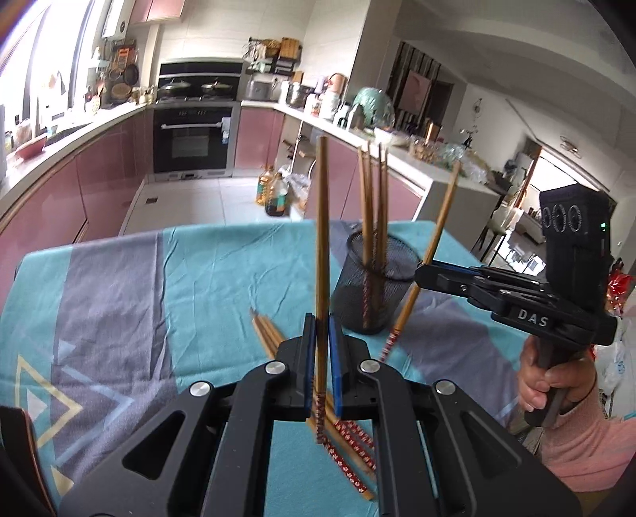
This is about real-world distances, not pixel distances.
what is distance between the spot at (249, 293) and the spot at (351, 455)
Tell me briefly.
Roughly 217mm in a straight line.

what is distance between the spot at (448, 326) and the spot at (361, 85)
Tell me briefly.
Roughly 1871mm in a straight line.

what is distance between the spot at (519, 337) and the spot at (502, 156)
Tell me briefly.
Roughly 5845mm in a straight line.

